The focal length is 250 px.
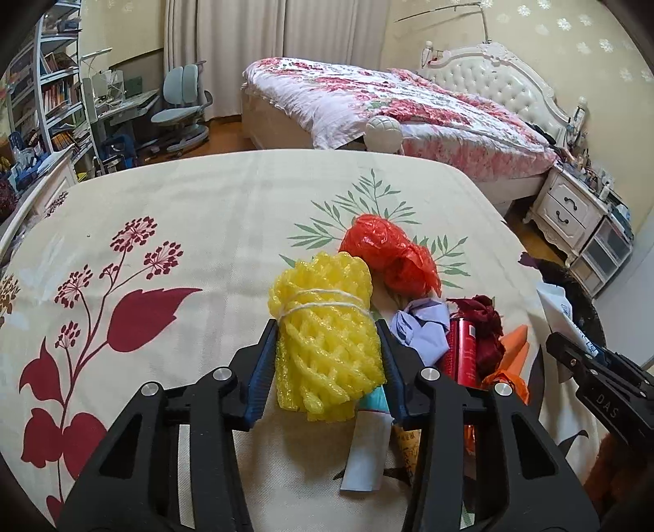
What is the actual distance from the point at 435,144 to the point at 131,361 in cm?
78.8

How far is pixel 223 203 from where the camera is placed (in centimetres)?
23.6

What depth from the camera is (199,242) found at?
0.642ft

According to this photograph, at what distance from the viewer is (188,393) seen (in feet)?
0.218

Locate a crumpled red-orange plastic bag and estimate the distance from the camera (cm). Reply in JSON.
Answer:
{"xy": [388, 258], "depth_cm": 15.5}

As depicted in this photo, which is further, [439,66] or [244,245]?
[439,66]

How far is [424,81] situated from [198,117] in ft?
6.791

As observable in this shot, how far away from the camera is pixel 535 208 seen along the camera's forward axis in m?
1.369

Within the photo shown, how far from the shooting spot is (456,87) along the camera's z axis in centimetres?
185.1

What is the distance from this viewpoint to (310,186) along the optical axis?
0.266 m

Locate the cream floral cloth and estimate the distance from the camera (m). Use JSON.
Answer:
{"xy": [184, 229], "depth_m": 0.206}

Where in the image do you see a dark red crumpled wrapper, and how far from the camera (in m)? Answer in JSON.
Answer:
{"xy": [487, 323], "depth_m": 0.135}

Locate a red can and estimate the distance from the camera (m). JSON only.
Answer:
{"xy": [460, 348], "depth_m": 0.128}

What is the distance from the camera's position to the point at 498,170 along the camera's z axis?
2.902 ft

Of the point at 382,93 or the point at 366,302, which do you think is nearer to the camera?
the point at 366,302

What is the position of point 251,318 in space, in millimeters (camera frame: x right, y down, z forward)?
(-49, 35, 155)

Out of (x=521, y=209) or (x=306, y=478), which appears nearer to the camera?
(x=306, y=478)

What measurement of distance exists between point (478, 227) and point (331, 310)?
0.792ft

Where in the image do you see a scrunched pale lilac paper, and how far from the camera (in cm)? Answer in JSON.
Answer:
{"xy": [421, 327], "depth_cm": 14.0}

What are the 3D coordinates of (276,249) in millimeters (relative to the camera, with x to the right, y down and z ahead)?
(-41, -12, 198)

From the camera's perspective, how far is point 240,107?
2.237 meters
